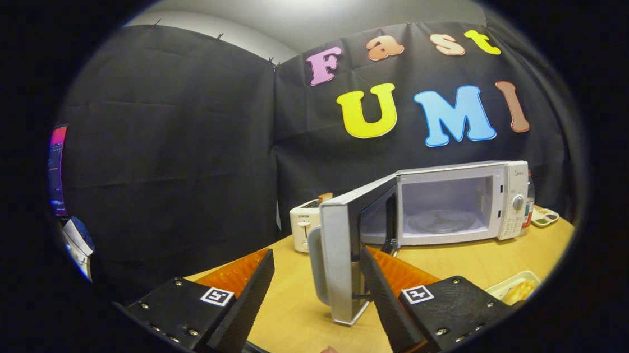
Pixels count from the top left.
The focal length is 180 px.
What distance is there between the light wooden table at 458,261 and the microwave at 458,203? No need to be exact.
They're about 32 centimeters apart.
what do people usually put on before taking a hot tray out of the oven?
oven mitts
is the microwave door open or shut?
The microwave door is wide open.
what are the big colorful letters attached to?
the black curtain at the back
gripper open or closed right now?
The gripper is open, with its two fingers apart.
